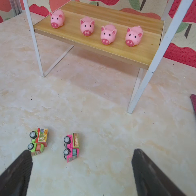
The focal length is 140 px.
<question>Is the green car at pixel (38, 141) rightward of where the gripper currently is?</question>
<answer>no</answer>
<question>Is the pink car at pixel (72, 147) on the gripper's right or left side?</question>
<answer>Left, that's it.</answer>
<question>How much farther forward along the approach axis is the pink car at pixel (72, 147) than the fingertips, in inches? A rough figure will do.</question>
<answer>Around 5 inches to go.</answer>
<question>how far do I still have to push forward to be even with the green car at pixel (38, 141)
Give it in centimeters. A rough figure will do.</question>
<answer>14 centimeters ahead.</answer>
